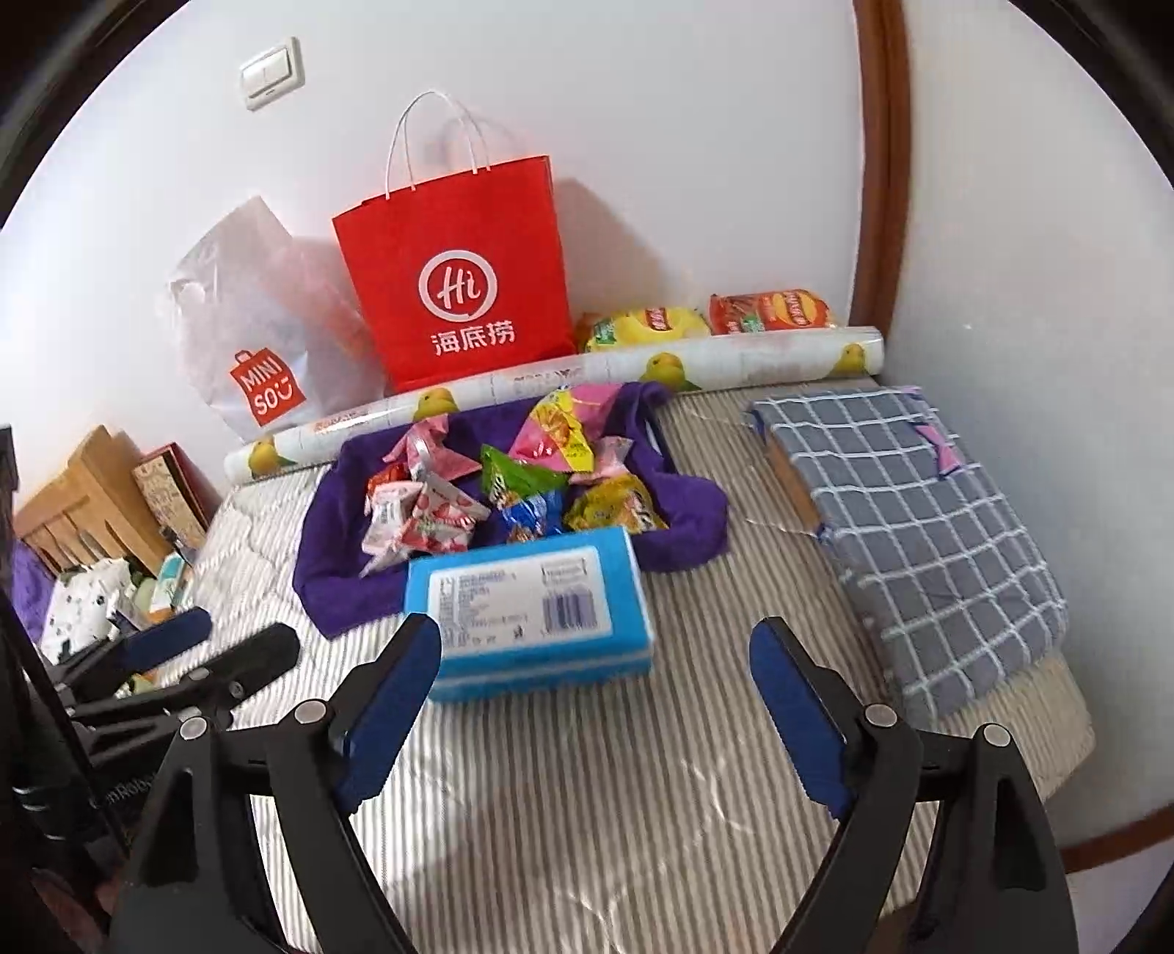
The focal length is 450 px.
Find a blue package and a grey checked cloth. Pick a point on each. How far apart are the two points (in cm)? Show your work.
Blue package: at (556, 610), depth ≈ 26.3 cm
Grey checked cloth: at (939, 568), depth ≈ 28.3 cm
Difference across the image ≈ 29.9 cm
Depth difference = 28.3 - 26.3 = 2.0 cm
Distance = √(difference across the image² + depth difference²) = √(29.9² + 2.0²) = 30.0 cm
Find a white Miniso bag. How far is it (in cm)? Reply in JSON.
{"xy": [275, 349], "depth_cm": 39.2}
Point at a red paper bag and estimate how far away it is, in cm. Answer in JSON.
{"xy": [454, 263], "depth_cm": 39.9}
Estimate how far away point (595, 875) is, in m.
0.20
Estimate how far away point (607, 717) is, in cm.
26.8
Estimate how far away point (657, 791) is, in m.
0.23
